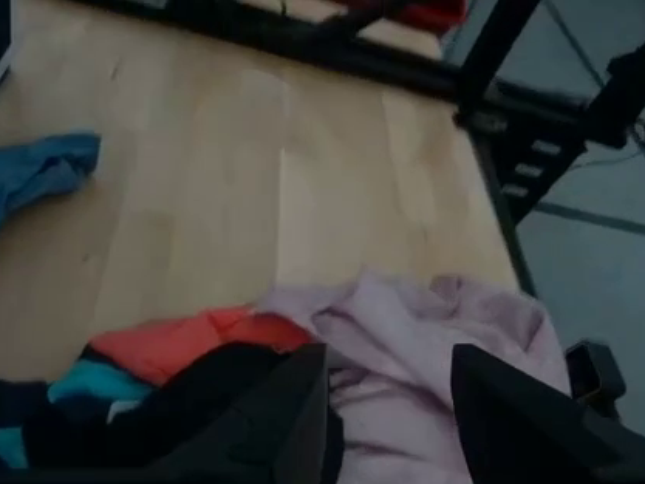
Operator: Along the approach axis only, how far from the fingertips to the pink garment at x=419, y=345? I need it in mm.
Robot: Around 195 millimetres to go.
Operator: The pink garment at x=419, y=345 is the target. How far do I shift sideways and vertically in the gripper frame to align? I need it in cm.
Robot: Aligning the claw with the pink garment at x=419, y=345 in the gripper's own frame takes 4 centimetres to the right and 10 centimetres down.
